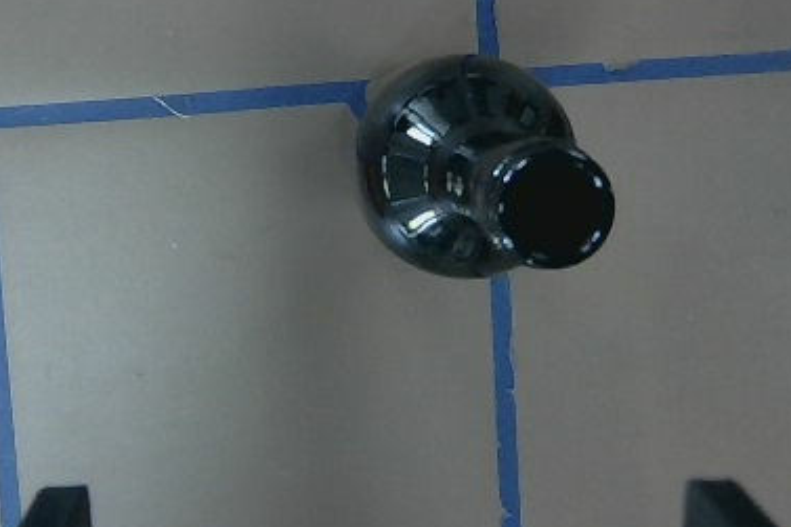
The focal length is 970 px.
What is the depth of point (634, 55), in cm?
46.4
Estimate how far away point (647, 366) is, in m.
0.475
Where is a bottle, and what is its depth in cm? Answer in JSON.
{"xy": [479, 185], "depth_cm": 22.9}
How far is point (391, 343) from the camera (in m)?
0.471
